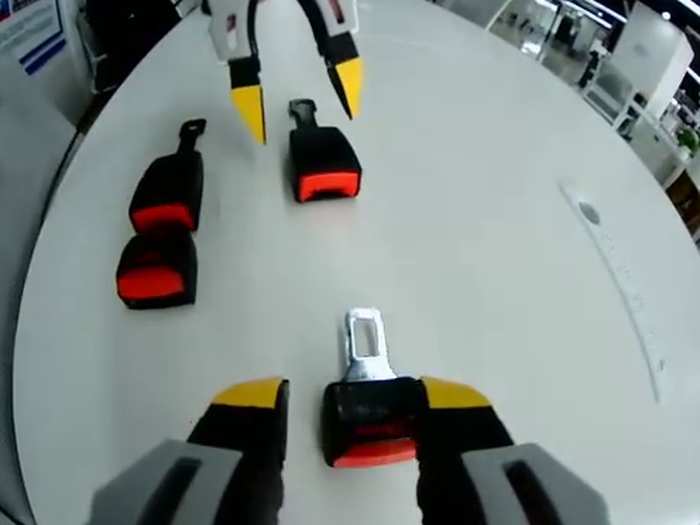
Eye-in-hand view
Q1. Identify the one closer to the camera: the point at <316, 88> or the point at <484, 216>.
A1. The point at <484, 216>

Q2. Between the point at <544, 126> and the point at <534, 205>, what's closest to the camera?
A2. The point at <534, 205>

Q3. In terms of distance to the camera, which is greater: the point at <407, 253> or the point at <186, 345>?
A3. The point at <407, 253>

